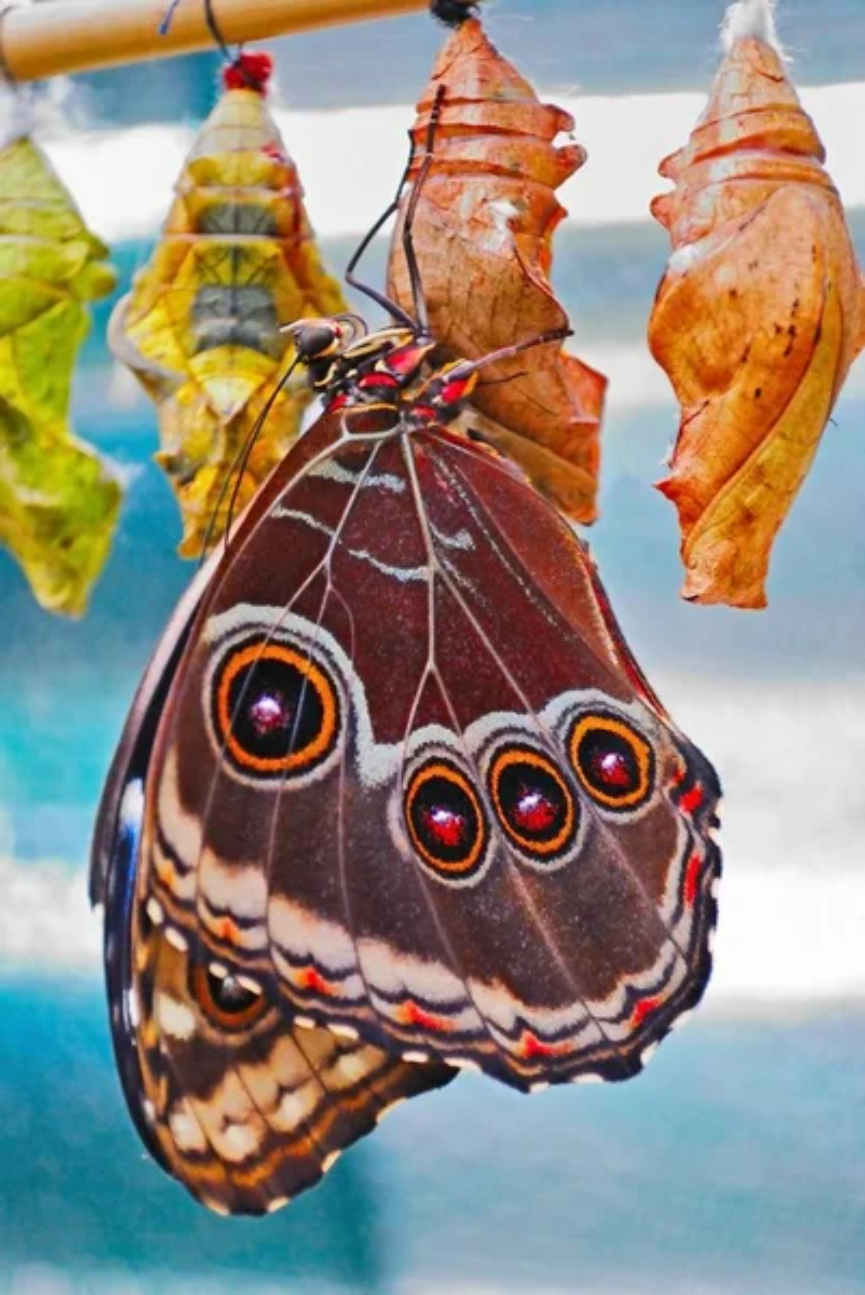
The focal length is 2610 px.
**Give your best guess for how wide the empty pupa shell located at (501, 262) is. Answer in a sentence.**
I'd estimate 1.3 cm.

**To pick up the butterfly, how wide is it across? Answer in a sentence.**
That'd be about 4.7 cm.

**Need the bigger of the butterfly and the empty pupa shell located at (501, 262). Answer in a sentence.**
The butterfly comes out bigger.

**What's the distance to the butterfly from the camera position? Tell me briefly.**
20.1 cm.

